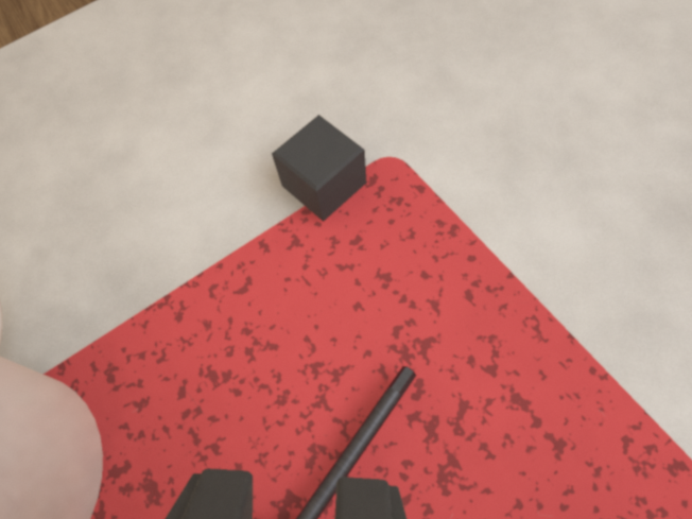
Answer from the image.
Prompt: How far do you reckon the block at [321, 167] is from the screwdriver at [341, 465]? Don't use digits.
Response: Five inches

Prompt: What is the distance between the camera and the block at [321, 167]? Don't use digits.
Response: Nine inches

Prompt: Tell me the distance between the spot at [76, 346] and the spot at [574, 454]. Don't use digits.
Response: Eight inches

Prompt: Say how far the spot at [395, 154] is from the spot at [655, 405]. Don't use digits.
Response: Six inches

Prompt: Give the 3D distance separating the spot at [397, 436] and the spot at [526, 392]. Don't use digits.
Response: Two inches

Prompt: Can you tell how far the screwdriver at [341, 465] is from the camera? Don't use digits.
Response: Seven inches

